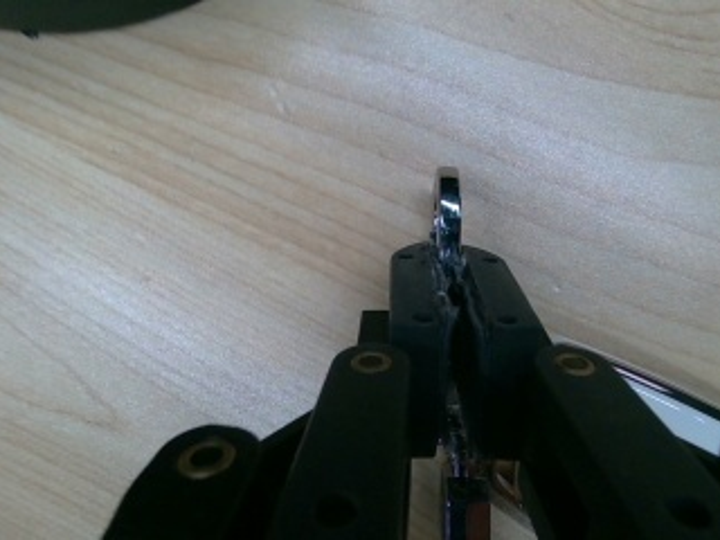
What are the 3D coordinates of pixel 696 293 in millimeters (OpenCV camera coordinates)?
(77, 5, 105)

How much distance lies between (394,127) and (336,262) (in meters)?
0.033

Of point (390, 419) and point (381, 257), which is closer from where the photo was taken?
point (390, 419)

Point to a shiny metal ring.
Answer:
[446, 208]

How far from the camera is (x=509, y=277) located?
8.3cm

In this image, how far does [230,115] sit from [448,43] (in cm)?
5.2

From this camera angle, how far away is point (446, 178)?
0.103 meters

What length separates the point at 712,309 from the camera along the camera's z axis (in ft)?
0.344

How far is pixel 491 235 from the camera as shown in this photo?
10.9 centimetres

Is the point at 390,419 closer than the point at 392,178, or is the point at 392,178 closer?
the point at 390,419

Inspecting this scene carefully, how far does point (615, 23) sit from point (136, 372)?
5.33 inches

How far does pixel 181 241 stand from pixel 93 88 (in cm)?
4.0

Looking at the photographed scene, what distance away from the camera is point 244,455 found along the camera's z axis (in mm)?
60

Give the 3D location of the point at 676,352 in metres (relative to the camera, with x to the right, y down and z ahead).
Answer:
(0.072, 0.019, 0.105)

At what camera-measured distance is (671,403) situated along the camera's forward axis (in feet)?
0.302

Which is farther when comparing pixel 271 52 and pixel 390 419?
pixel 271 52

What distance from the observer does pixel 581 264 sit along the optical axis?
10.7 centimetres

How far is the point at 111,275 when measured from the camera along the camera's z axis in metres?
0.115
